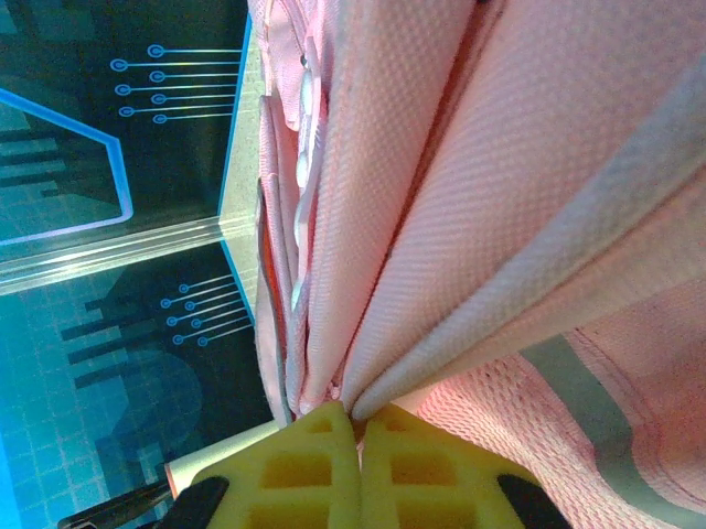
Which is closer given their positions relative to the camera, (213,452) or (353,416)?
(353,416)

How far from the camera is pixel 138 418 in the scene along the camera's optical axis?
2.356ft

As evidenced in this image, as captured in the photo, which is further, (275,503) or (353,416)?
(353,416)

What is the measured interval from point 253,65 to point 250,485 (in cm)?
48.9

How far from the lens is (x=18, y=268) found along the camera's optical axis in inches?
28.31

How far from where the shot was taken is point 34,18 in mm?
394

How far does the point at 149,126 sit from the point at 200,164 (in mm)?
125

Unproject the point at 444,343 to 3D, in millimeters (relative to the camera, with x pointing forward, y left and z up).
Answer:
(72, -15, -12)

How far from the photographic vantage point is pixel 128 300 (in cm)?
78.0

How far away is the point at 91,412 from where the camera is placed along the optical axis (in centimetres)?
69.9

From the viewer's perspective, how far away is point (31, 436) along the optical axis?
66.3 centimetres

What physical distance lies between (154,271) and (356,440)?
82.9 centimetres

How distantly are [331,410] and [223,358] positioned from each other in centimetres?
76.0

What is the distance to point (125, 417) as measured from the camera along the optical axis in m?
0.712

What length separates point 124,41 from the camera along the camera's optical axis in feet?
1.465

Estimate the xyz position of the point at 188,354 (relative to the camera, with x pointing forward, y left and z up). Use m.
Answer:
(0.779, 0.301, -0.155)

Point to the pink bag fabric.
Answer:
(442, 219)

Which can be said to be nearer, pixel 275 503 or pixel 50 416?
pixel 275 503
